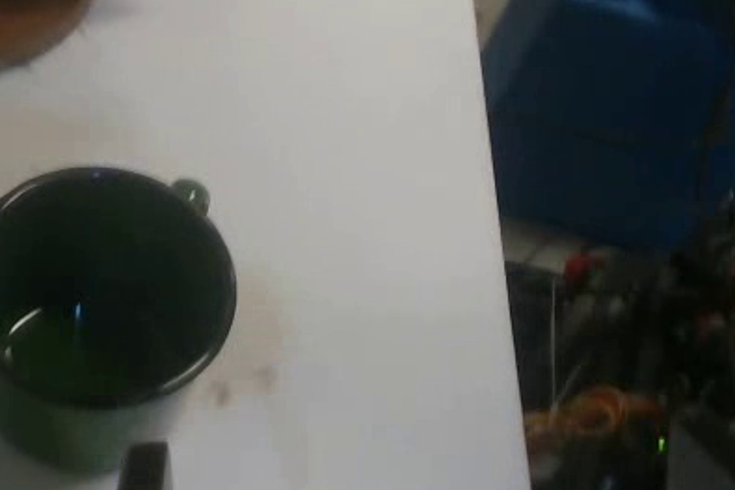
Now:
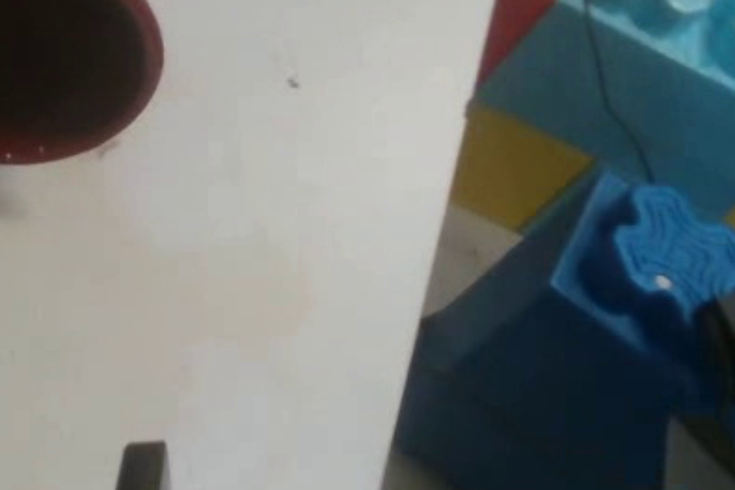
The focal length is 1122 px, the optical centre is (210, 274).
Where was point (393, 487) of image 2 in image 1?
hidden
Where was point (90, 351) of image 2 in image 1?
[234, 92]
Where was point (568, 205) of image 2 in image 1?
out of view
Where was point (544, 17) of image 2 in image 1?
out of view
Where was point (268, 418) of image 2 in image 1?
[385, 102]
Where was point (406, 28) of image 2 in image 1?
out of view
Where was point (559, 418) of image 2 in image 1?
[600, 112]
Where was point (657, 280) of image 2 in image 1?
out of view
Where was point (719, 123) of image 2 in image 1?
out of view
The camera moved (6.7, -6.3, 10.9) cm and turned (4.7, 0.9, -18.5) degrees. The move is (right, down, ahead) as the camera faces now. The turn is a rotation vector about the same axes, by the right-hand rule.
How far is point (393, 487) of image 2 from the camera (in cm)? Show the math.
Same point in image 1: hidden, so can't triangulate
Depth by eye ≈ 104.8 cm
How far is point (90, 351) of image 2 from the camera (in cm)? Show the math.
Same point in image 1: (234, 92)
Lens distortion: small
Corrected for the turn = (234, 92) rotated by (-4.7, -0.9, 18.5) degrees = (258, 198)
Disparity in x = 258 − 90 = 168 px
Pixels from centre = 258 − 210 = 48 px
Depth = (focal length × move right − pixels from centre × move ahead) ÷ disparity = (1122 × 6.7 − 48 × 10.9) ÷ 168 = (7517.4 − 523.2) ÷ 168 = 6994.2 ÷ 168 = 41.6 cm
